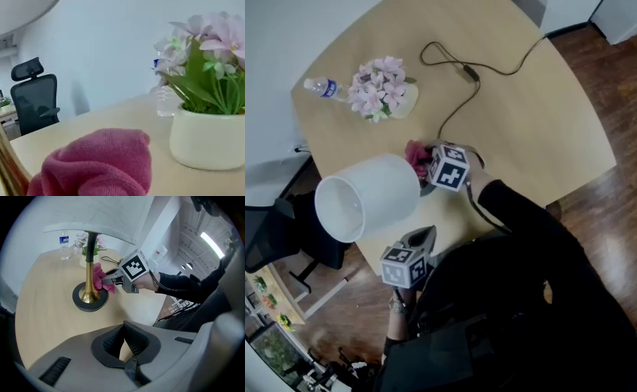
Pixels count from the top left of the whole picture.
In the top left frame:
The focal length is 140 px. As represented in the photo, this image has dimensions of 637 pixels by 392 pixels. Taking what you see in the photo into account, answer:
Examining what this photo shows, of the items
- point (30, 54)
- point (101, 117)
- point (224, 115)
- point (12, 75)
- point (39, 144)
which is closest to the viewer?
point (224, 115)

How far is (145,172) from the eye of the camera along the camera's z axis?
9.0 centimetres

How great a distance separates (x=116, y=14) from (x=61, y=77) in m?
1.141

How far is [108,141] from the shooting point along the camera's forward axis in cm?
9.3

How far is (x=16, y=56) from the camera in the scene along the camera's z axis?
11.833 feet

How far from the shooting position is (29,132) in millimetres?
1118

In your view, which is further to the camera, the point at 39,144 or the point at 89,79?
the point at 89,79

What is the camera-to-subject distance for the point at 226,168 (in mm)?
155

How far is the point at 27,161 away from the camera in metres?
0.229

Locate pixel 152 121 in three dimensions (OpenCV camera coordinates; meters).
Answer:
(0.087, 0.063, 0.384)

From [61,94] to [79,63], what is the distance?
694 millimetres

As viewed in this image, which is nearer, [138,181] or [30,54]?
[138,181]

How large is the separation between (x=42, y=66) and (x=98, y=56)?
0.539 metres

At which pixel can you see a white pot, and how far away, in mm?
(214,140), 160 mm

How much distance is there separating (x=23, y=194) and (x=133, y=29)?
0.939m

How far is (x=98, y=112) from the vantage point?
1.856 ft

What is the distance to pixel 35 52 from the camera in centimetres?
229.6

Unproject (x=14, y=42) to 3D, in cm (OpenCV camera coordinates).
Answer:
(-319.3, -197.2, 356.7)
